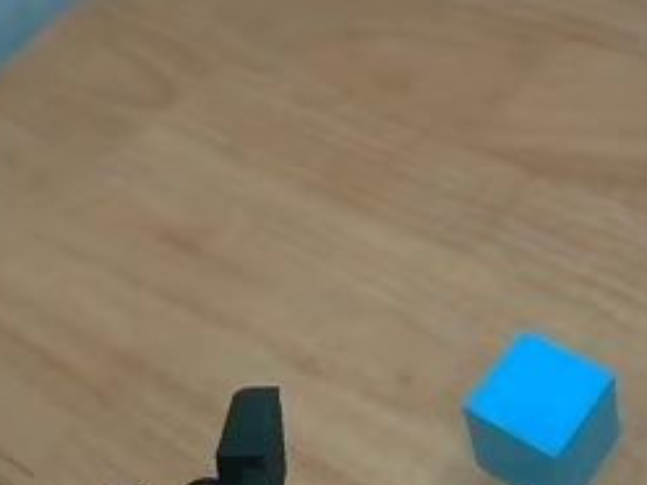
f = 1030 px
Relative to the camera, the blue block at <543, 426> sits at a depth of 26.4 centimeters.
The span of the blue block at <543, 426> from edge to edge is 4.0 centimeters.
